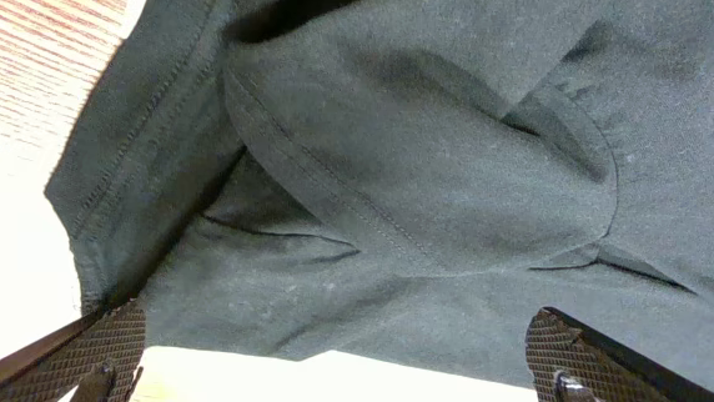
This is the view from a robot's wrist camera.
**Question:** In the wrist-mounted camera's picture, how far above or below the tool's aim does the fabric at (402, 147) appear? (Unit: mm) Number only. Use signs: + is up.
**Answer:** 10

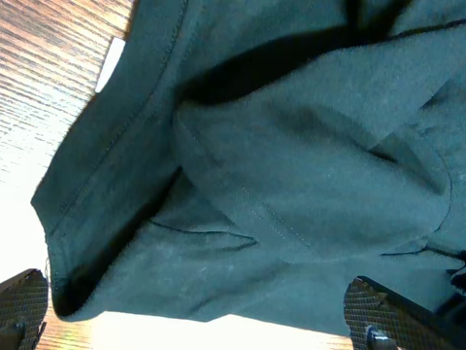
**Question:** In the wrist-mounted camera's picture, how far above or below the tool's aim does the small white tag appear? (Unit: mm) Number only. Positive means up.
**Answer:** 62

